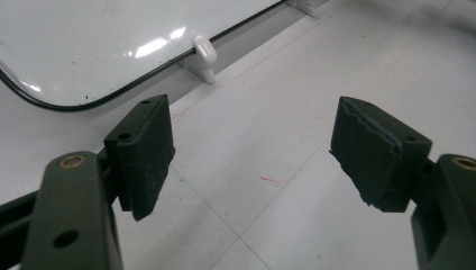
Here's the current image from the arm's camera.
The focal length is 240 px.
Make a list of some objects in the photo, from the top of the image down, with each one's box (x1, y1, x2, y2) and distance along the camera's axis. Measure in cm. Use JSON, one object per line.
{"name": "white board", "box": [0, 0, 278, 108], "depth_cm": 13.5}
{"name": "white plastic bracket", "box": [180, 36, 217, 84], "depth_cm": 19.4}

